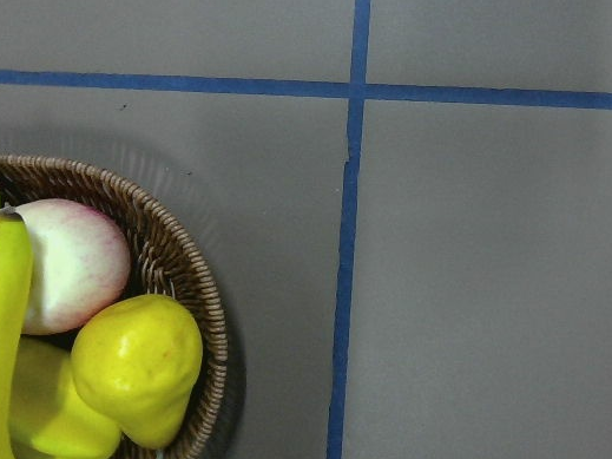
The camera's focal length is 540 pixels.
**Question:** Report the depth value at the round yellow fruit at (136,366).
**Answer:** I'd estimate 11.2 in.

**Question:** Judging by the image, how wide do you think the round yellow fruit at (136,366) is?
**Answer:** Probably around 2.8 in.

